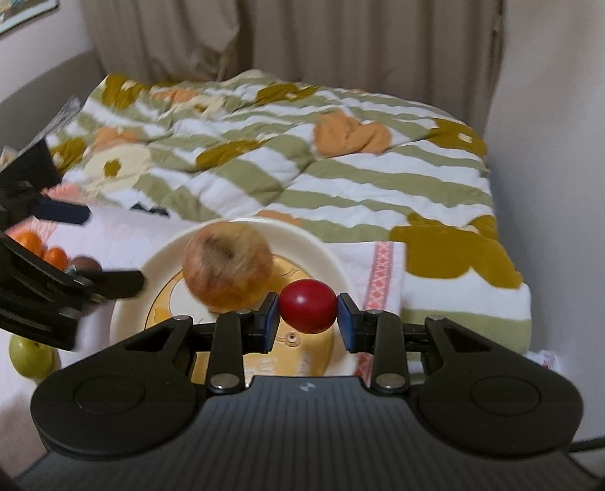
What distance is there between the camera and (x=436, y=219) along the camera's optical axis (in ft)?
1.77

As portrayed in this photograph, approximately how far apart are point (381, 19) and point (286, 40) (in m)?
0.44

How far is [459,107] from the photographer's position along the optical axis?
103.7 cm

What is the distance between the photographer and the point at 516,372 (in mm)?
49

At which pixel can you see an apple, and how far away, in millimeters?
(226, 264), 191 millimeters

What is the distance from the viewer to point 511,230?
69.0cm

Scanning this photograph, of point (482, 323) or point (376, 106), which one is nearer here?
point (482, 323)

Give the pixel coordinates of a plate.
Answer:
(325, 257)

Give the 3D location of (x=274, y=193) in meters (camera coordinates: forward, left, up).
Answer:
(0.620, 0.062, 0.115)

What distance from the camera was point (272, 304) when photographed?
12.6cm

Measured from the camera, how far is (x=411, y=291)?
36.0cm

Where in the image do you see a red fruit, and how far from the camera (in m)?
(308, 306), 0.132 m

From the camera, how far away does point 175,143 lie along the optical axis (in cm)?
77.0

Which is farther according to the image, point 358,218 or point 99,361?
point 358,218

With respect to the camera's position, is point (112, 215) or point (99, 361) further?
point (112, 215)

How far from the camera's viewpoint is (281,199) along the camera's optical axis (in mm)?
614

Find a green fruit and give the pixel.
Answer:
(27, 357)

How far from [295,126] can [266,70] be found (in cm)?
70.4

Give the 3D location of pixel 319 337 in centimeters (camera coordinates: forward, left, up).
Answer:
(21.0, -1.3, -7.1)

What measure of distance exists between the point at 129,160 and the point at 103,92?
0.58m

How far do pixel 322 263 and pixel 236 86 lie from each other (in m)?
1.08
